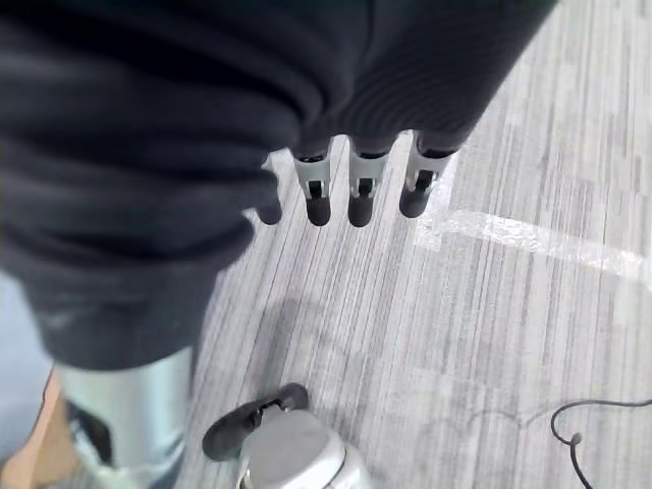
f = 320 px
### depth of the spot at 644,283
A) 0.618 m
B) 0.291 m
A

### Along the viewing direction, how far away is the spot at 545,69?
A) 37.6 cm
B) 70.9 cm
B

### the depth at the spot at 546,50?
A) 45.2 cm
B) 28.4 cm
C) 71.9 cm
C

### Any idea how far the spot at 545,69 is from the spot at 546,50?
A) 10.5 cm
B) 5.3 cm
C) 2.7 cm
B

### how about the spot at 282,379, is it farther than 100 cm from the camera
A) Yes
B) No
B

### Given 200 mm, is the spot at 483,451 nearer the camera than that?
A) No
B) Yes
A

